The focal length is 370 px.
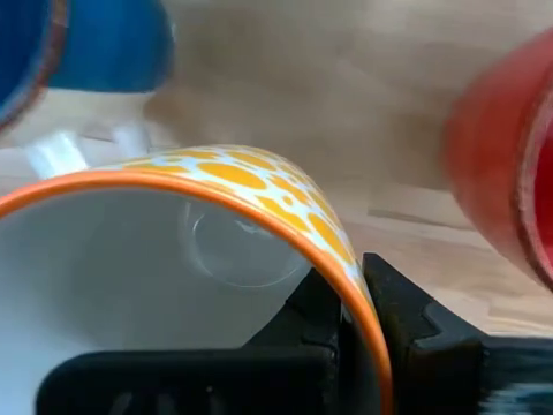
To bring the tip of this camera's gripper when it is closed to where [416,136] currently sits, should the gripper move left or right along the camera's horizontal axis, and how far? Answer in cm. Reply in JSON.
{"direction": "right", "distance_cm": 5.0}

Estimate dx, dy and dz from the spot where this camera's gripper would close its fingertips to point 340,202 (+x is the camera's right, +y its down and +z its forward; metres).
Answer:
(0.021, -0.022, 0.135)

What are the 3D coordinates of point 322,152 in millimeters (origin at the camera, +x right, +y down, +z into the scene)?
(24, -28, 193)

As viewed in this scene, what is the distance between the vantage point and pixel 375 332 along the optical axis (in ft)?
0.204

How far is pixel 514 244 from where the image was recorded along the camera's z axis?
95mm

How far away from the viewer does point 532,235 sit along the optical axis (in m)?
0.087

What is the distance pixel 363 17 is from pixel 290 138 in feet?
0.221

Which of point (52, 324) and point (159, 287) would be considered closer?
point (52, 324)

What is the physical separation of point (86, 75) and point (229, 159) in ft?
0.179

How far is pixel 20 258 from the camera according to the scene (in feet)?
0.310

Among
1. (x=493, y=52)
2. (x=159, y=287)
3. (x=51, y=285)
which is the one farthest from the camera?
(x=493, y=52)

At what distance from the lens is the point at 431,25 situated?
172mm

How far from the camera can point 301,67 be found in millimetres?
184

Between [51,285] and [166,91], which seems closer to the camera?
[51,285]

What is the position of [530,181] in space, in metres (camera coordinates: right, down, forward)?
(0.061, -0.006, 0.084)

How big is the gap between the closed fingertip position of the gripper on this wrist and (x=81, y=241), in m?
0.077

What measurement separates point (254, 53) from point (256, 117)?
0.030 m

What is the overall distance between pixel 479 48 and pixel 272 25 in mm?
101

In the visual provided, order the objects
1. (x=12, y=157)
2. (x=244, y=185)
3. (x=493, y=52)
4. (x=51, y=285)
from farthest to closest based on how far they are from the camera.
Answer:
(x=12, y=157) → (x=493, y=52) → (x=51, y=285) → (x=244, y=185)

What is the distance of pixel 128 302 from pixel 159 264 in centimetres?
1.8

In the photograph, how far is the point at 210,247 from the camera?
6.32 inches

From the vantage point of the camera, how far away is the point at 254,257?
0.534ft

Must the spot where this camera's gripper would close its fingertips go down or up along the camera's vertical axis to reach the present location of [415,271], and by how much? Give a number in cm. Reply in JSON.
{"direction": "down", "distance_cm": 2.5}

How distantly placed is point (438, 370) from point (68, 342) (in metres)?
0.107

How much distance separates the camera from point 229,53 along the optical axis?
0.187 meters

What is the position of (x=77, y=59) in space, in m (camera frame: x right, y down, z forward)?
(-0.053, -0.040, 0.106)

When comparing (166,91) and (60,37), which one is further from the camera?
(166,91)
